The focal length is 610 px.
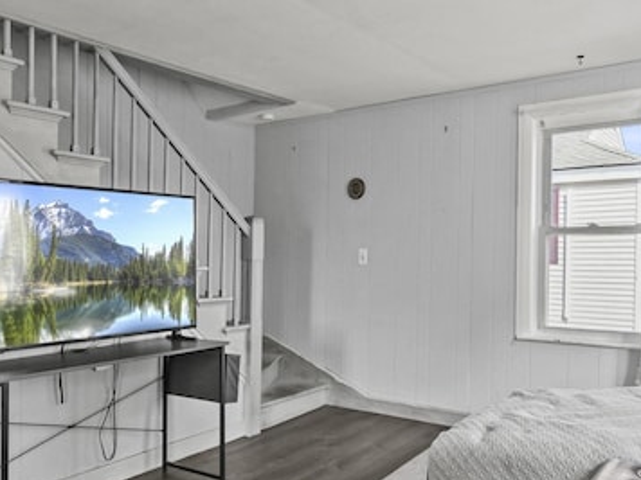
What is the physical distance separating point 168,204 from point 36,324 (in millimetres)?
934

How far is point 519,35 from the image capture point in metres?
3.14

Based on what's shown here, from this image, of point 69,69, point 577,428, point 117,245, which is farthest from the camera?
point 69,69

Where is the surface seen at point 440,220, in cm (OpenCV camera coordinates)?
(86, -14, 434)

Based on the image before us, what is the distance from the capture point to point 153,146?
4465 millimetres

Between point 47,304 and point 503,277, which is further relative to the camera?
point 503,277

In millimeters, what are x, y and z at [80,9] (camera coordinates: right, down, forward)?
(-1112, -1068, 2892)

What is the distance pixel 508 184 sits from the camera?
4036 mm

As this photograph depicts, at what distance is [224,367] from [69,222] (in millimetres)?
1077

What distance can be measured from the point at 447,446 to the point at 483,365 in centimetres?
186

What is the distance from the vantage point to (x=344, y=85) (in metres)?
4.13

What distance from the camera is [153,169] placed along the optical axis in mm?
4469

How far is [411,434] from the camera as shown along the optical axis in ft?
13.4

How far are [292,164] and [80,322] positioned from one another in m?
2.68

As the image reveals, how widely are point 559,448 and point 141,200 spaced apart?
7.46 ft

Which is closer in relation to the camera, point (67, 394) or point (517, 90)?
point (67, 394)

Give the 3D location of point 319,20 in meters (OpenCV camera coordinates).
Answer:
(0.00, -1.07, 3.00)

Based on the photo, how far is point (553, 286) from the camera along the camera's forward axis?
3.94m

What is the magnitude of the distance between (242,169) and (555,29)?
3.00 m

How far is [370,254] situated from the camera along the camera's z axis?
4694mm

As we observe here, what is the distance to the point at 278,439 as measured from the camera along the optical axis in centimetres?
398

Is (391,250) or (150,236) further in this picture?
(391,250)

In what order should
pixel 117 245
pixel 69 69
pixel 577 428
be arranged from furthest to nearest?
pixel 69 69 > pixel 117 245 > pixel 577 428
